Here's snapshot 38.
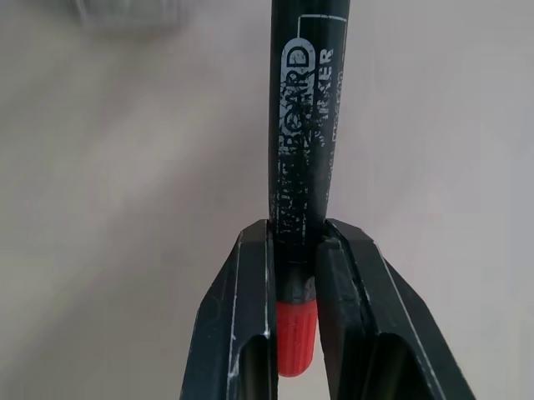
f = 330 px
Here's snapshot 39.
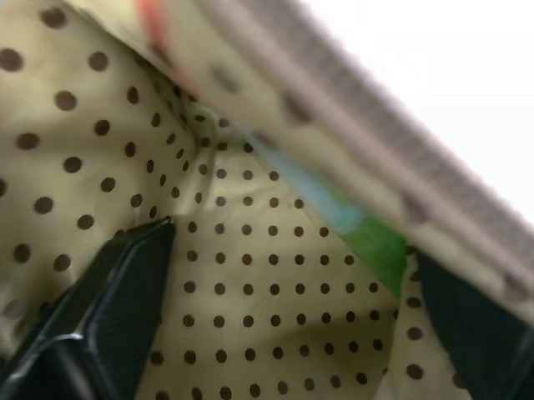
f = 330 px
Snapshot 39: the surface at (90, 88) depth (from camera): 72 mm
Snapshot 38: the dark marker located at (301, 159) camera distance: 73 mm
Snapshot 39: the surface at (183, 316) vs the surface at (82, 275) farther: the surface at (183, 316)
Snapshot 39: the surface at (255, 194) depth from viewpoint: 120 mm
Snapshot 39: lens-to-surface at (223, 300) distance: 108 mm
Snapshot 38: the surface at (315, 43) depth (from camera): 64 mm
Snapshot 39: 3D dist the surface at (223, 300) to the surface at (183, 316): 14 mm
